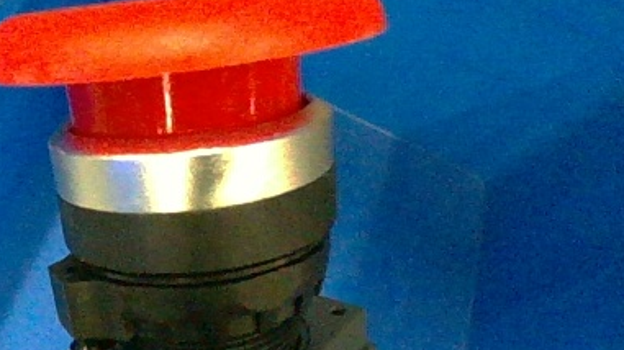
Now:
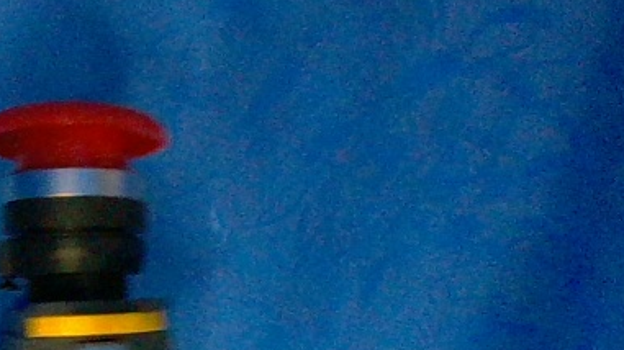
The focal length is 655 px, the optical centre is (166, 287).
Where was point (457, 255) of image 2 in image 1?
[349, 274]
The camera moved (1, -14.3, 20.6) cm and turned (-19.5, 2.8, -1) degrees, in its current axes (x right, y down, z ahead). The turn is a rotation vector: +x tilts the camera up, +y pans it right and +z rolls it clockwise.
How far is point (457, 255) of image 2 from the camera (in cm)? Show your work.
Match in image 1: (349, 274)
Lens distortion: small
With the camera's turn undone = (349, 274) rotated by (19.5, -2.8, 1) degrees = (328, 45)
Parallax in y = 45 - 255 = -210 px
Pixels from centre = 45 - 287 = -242 px
Depth = (focal length · move down - pixels from centre · move ahead) / parallax = (655 · (-14.3) - (-242) · 20.6) / (-210) = (-9366.5 - (-4985.2)) / (-210) = -4381.3 / (-210) = 20.9 cm
